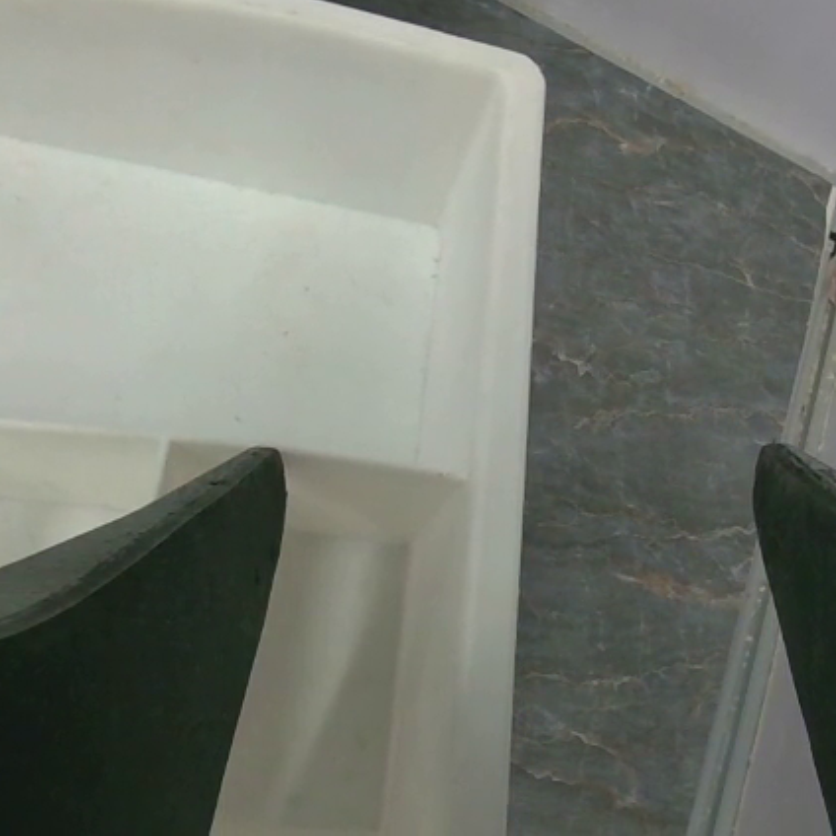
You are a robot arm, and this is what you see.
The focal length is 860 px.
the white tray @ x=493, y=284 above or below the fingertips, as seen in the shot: above
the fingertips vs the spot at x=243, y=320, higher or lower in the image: lower
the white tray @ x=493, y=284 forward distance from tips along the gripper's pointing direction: 40 millimeters
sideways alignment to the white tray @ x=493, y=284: left: 5 millimeters
